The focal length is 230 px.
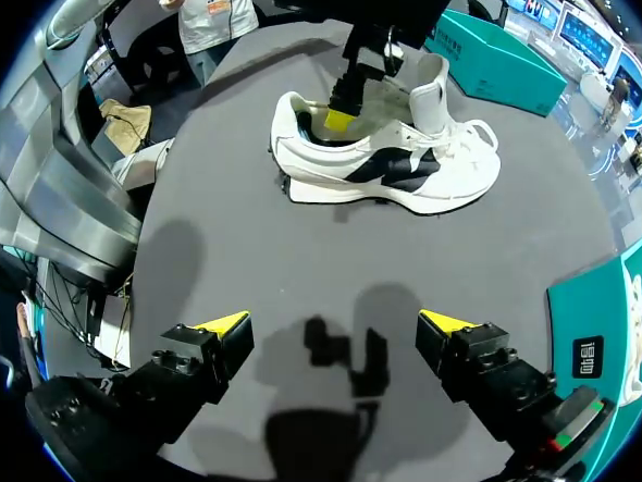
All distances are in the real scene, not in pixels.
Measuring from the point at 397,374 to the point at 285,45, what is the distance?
79.7 cm

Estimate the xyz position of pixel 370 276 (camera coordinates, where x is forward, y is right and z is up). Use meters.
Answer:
(0.242, 0.053, -0.039)

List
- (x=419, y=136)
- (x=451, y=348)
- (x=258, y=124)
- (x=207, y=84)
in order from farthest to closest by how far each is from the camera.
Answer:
(x=207, y=84) → (x=258, y=124) → (x=419, y=136) → (x=451, y=348)

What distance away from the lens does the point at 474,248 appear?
23.8 centimetres

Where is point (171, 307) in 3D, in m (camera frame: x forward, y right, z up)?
(0.250, -0.199, -0.089)

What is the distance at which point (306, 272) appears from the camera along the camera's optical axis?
9.91 inches

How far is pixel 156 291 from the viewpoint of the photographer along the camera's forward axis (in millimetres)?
260

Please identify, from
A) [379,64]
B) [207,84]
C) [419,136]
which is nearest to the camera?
[379,64]

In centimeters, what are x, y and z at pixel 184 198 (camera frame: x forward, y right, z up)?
(31.1, -21.4, 6.4)

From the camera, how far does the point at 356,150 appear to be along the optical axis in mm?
198

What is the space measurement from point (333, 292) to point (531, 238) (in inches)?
11.59

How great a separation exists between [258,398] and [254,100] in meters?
0.487

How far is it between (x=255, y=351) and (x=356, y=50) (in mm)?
292

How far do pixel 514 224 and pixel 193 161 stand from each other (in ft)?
1.695

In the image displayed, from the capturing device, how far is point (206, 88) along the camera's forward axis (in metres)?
0.438

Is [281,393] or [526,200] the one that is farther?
[526,200]

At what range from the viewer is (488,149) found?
222 mm

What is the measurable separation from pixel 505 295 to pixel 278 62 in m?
0.658

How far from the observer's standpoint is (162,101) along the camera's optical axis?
1.722 metres

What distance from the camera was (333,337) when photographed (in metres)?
0.223

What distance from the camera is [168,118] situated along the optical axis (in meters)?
1.555

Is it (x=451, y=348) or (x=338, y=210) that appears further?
(x=338, y=210)

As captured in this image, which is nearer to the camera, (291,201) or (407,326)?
(407,326)
